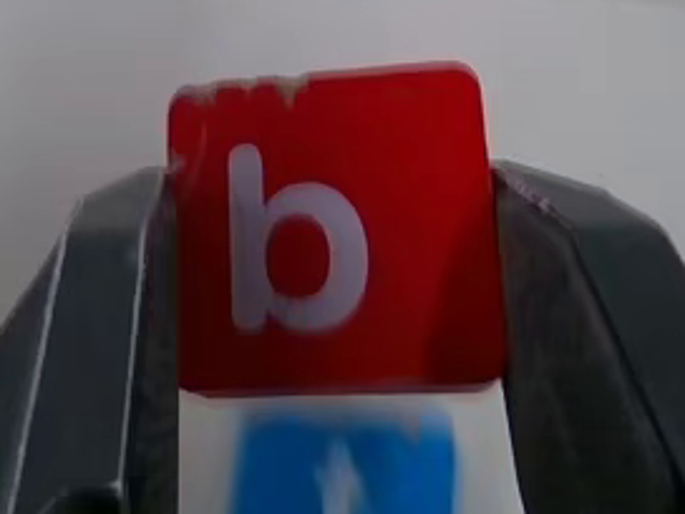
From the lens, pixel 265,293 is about 98 mm away.
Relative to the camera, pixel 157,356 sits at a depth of 75 mm.
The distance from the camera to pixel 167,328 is 84 mm.
